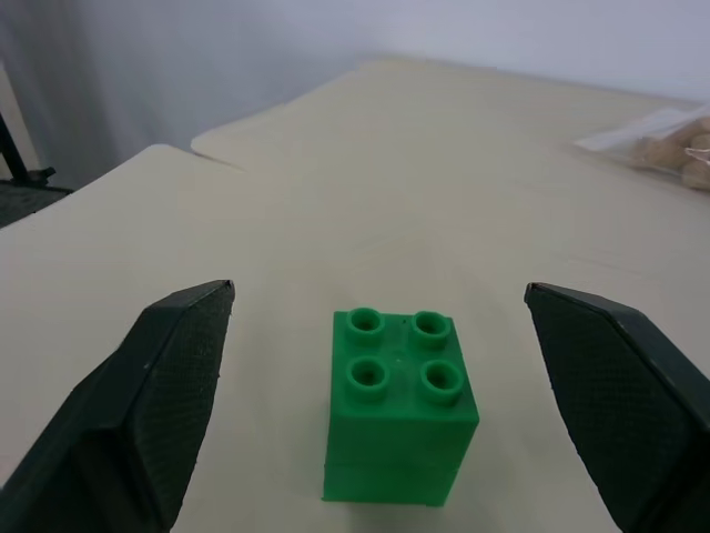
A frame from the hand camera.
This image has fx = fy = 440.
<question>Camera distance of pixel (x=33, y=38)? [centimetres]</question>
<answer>87.7</answer>
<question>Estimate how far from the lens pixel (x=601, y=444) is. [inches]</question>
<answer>2.9</answer>
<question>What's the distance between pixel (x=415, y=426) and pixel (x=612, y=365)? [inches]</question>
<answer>1.6</answer>
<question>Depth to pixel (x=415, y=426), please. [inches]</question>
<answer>3.7</answer>
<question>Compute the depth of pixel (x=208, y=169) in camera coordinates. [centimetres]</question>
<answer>27.9</answer>
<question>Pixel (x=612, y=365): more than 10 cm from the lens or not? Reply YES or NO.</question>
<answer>NO</answer>
